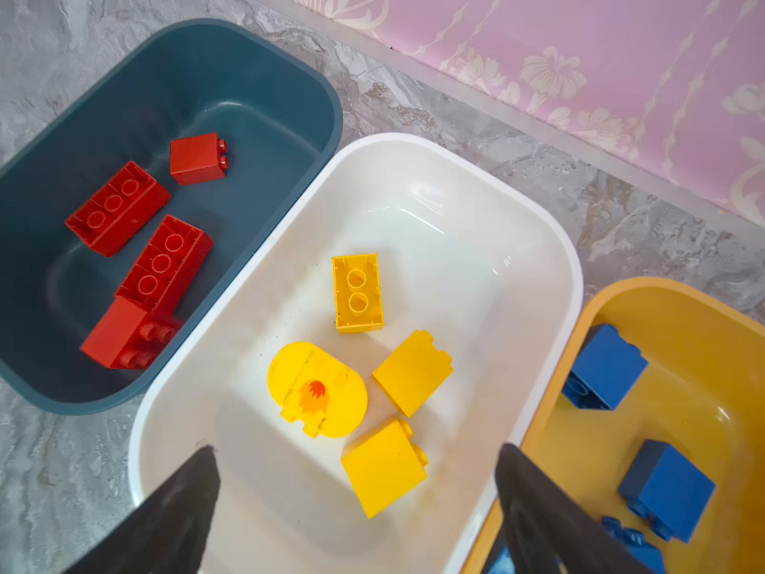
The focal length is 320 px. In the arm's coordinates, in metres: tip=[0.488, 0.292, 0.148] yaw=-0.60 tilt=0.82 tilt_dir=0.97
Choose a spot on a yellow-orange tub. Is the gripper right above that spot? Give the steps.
Yellow-orange tub: at (687, 323)
Going straight down, the gripper lands at: (350, 436)
Gap right in the image ≈ 0.194 m
Gap up in the image ≈ 0.056 m
Image right, in the arm's axes = (cos(yaw), sin(yaw)) = (cos(-0.60), sin(-0.60)) = (0.825, -0.565)
Image up, in the arm's axes = (-sin(yaw), cos(yaw)) = (0.565, 0.825)
Move = gap right × image right + gap up × image up = 0.194 × (0.825, -0.565) + 0.056 × (0.565, 0.825) = (0.192, -0.063) m
Goal = tip + move = (0.488, 0.292) + (0.192, -0.063) = (0.680, 0.229) m
Distance to move = √(0.192² + (-0.063)²) = 0.202 m
Lined up (within 0.02 m)? 0.202 ≥ 0.02, so no
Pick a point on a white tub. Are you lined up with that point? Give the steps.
White tub: at (439, 224)
Going straight down, the gripper lands at: (350, 436)
Gap right in the image ≈ 0.068 m
Gap up in the image ≈ 0.138 m
Image right, in the arm's axes = (cos(yaw), sin(yaw)) = (cos(-0.60), sin(-0.60)) = (0.825, -0.565)
Image up, in the arm's axes = (-sin(yaw), cos(yaw)) = (0.565, 0.825)
Move = gap right × image right + gap up × image up = 0.068 × (0.825, -0.565) + 0.138 × (0.565, 0.825) = (0.134, 0.075) m
Goal = tip + move = (0.488, 0.292) + (0.134, 0.075) = (0.622, 0.367) m
Distance to move = √(0.134² + 0.075²) = 0.154 m
Lined up (within 0.02 m)? 0.154 ≥ 0.02, so no
